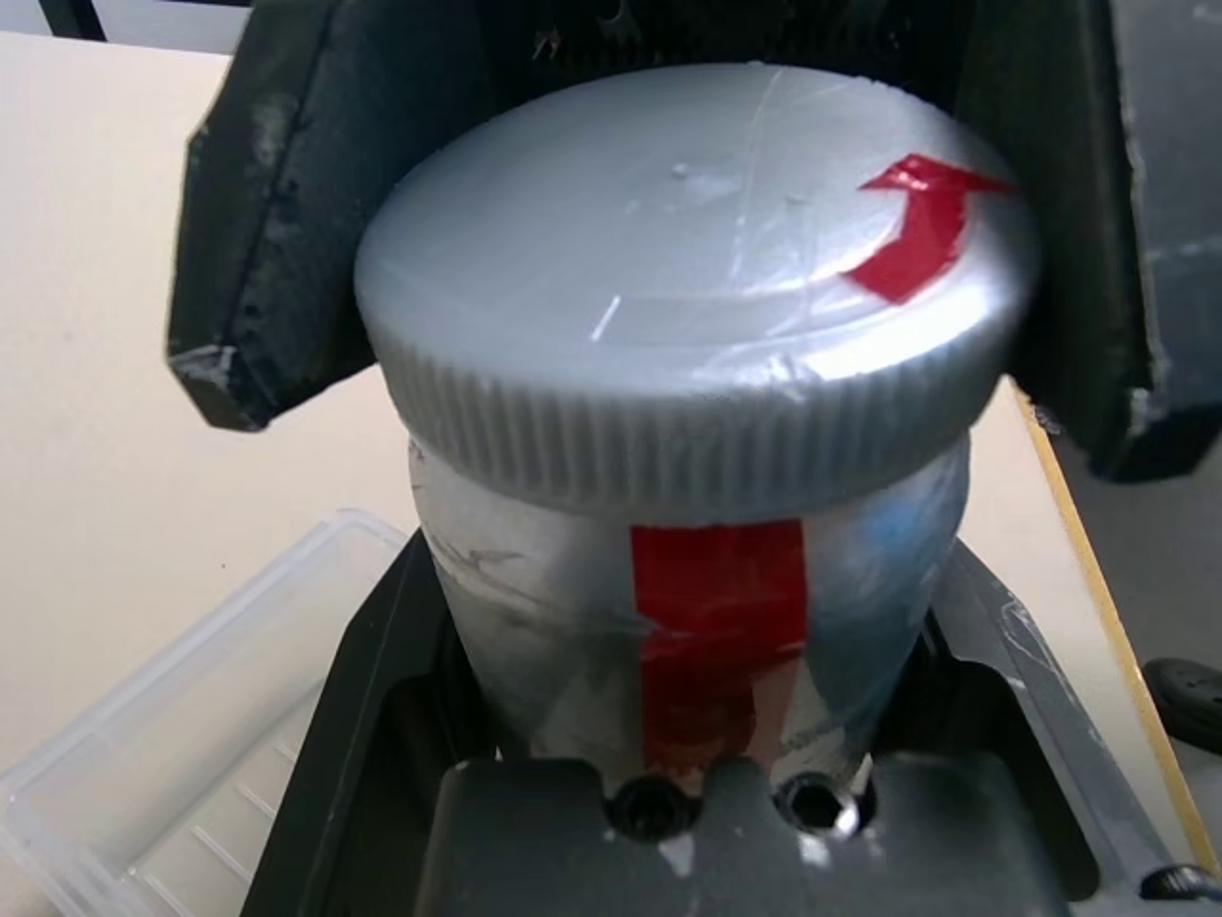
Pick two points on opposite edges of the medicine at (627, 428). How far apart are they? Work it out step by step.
Actual size ≈ 4.4 cm
Endpoints: (413, 437), (976, 415)
Size in pixels = √((976 - 413)² + (437 - 415)²) = 563 px
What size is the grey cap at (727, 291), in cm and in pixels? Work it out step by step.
Actual size ≈ 5.1 cm
Endpoints: (360, 306), (1036, 280)
Size in pixels = √((1036 - 360)² + (306 - 280)²) = 676 px
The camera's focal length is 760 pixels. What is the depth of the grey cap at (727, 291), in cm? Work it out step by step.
Distance = focal length × actual size / size in pixels = 760 × 5.1 / 676 = 5.7 cm
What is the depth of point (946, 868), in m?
0.055
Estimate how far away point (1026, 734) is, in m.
0.073
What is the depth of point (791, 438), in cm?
5.0
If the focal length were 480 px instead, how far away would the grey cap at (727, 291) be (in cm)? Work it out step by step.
Distance = focal length × actual size / size in pixels = 480 × 5.1 / 676 = 3.6 cm
